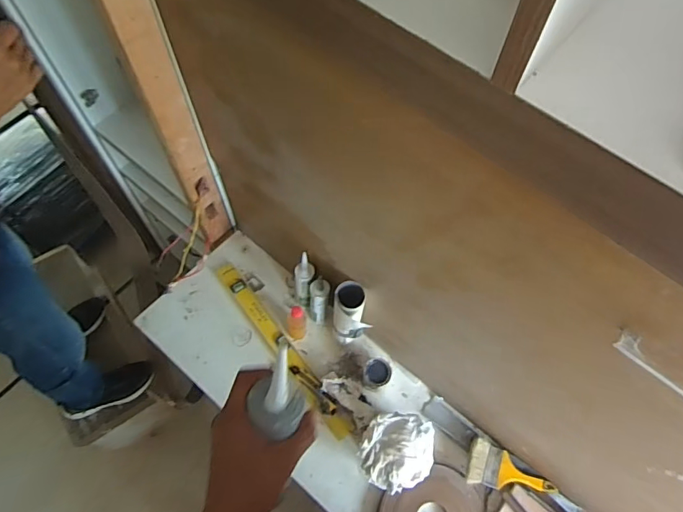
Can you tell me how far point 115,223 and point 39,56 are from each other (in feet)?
1.51

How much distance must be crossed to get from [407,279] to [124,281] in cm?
163.5

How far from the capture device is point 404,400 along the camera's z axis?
4.321 feet

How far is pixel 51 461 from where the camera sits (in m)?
1.81

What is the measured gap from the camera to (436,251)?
792mm

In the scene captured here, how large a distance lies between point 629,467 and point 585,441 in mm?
86

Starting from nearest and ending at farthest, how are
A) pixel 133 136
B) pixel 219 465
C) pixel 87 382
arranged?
pixel 219 465
pixel 87 382
pixel 133 136

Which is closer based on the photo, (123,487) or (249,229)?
(249,229)

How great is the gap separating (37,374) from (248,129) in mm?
762

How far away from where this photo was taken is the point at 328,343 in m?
1.35

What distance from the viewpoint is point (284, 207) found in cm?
112.4

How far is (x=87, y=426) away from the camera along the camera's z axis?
151.7cm

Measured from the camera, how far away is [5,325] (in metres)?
0.96

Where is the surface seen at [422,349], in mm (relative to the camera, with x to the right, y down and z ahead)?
(192, 223, 1141)

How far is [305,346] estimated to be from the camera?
4.434 ft

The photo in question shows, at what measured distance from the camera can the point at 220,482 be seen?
0.42m

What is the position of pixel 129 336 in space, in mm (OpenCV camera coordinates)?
(-760, 291, 1774)

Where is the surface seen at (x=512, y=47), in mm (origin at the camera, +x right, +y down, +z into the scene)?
(122, -148, 338)

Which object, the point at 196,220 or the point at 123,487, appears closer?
the point at 196,220

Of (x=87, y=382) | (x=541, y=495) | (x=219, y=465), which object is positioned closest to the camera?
(x=219, y=465)

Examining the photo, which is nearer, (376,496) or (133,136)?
(376,496)

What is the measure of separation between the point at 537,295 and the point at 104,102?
1.36 meters

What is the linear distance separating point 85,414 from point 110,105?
3.097 feet
